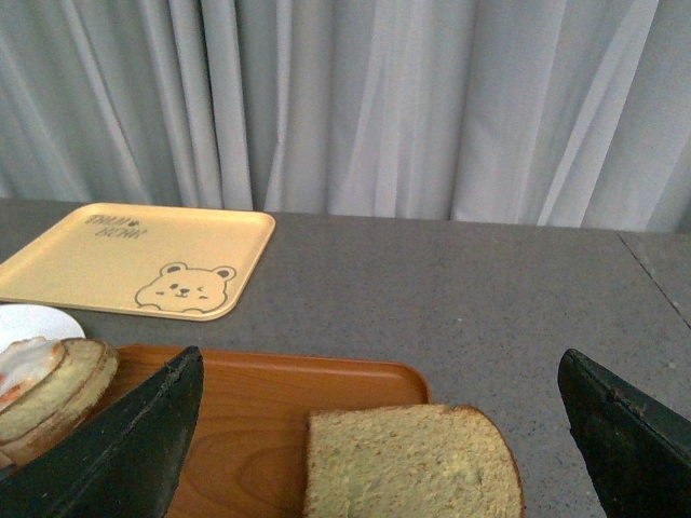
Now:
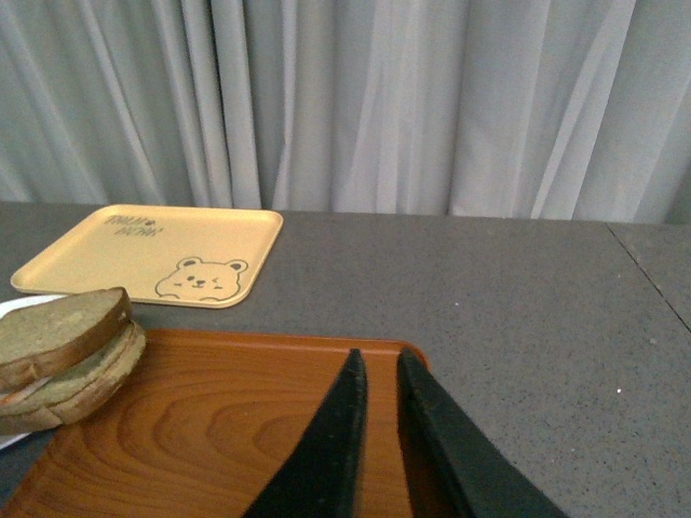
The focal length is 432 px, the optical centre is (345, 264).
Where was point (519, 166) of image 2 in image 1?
[528, 171]
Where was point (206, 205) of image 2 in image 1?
[194, 204]
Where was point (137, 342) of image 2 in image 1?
[106, 367]
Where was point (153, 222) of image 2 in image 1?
[137, 223]
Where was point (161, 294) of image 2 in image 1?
[141, 303]
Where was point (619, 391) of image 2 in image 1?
hidden
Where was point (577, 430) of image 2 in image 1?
hidden
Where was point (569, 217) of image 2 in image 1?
[578, 224]
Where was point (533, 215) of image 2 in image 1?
[541, 221]
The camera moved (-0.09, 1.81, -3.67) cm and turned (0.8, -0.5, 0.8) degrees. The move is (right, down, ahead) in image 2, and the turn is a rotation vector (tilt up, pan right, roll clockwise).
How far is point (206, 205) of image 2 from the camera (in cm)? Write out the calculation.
In image 1: (194, 204)
Lens distortion: small
With the camera's turn undone = (194, 204) rotated by (-0.8, 0.5, -0.8) degrees = (198, 212)
Parallax in x = 198 - 206 = -8 px, too small to triangulate
Depth ≈ 70.8 cm
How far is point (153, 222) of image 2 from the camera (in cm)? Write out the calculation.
In image 1: (137, 223)
Lens distortion: small
With the camera's turn undone = (137, 223) rotated by (-0.8, 0.5, -0.8) degrees = (141, 232)
Parallax in x = 141 - 153 = -12 px
Pixels from centre = 141 - 345 = -204 px
Depth = (focal length * move right - pixels from centre * move ahead) / parallax = (432 * (-0.09) - (-204) * (-3.67)) / (-12) = (-38.88 - 748.68) / (-12) = -787.56 / (-12) = 65.6 cm
